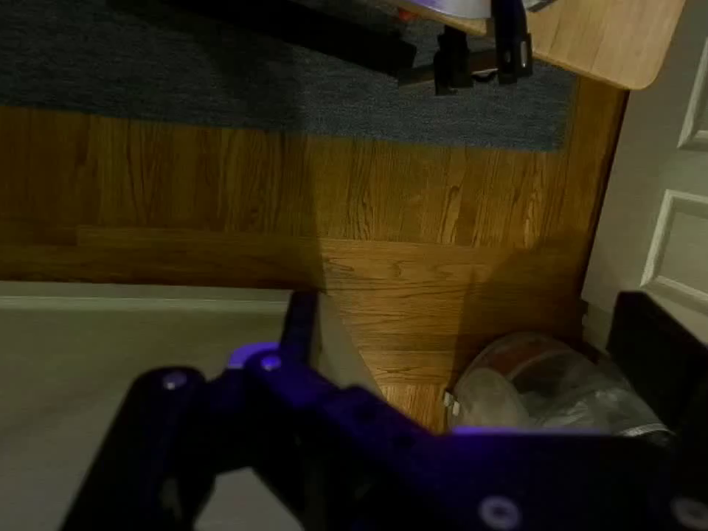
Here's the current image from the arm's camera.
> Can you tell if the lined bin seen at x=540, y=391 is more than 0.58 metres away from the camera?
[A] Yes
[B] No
[A]
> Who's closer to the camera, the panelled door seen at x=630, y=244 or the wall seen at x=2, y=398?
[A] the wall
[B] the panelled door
[A]
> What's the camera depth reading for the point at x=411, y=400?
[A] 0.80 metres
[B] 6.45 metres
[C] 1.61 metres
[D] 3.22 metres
[C]
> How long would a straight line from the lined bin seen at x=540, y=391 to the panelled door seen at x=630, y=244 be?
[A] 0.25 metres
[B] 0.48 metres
[B]
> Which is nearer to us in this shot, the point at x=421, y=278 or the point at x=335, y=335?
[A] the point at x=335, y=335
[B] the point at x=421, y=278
[A]
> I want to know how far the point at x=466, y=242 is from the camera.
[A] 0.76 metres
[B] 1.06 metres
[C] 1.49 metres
[C]
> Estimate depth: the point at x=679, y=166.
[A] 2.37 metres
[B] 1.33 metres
[B]
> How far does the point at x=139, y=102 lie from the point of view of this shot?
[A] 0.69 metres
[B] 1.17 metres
[B]
